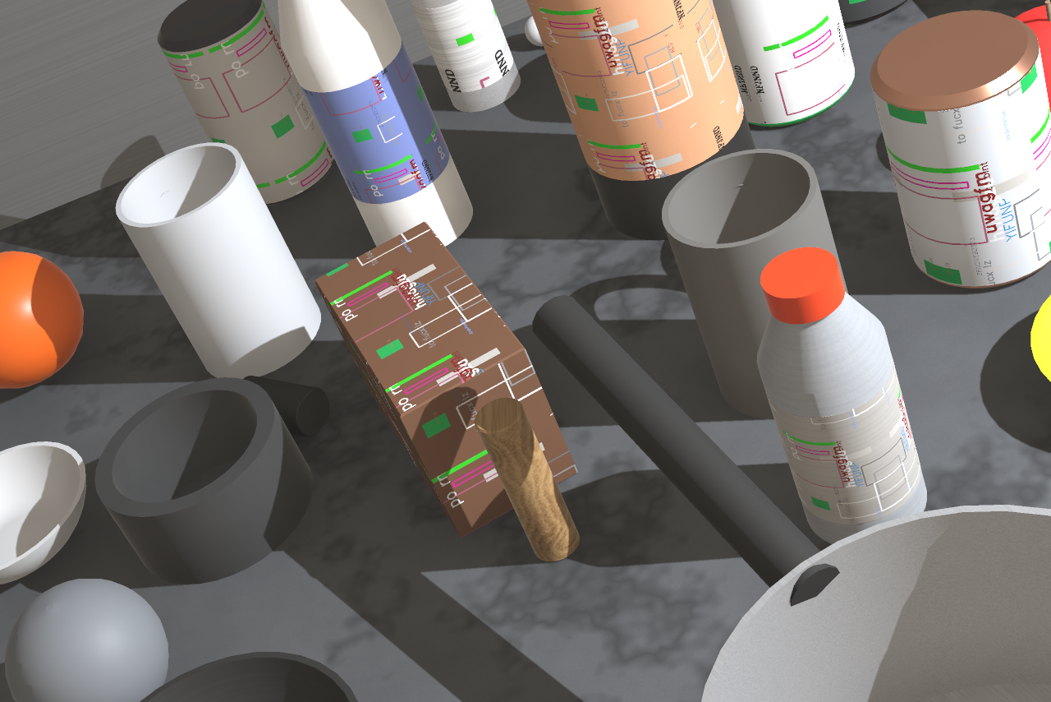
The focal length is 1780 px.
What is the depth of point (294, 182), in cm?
108.5
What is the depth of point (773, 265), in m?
0.69
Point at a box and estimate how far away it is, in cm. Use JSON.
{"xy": [438, 367], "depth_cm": 79.0}
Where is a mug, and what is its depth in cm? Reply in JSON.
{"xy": [219, 260], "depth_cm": 92.2}
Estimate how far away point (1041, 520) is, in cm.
59.9
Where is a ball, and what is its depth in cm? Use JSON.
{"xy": [86, 645], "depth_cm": 75.5}
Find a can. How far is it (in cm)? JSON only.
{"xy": [969, 145], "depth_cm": 77.8}
